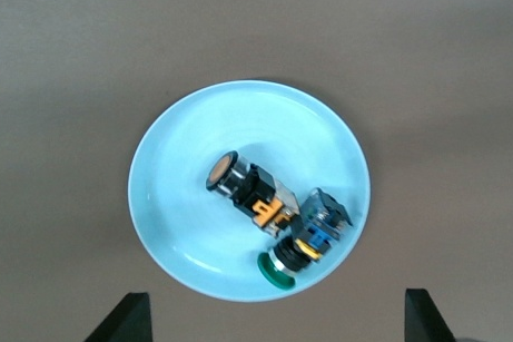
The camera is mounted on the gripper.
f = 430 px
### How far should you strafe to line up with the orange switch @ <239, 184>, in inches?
1.5 in left.

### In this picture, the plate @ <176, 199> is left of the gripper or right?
Left.

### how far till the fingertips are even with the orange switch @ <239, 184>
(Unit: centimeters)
Around 14.4 cm.

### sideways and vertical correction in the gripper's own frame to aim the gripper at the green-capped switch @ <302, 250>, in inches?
0.2 in right; 1.5 in down.

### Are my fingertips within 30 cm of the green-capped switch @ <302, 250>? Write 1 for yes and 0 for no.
1

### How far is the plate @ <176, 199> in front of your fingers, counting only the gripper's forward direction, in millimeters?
Around 184 mm.

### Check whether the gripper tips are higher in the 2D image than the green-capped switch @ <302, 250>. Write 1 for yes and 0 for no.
0.

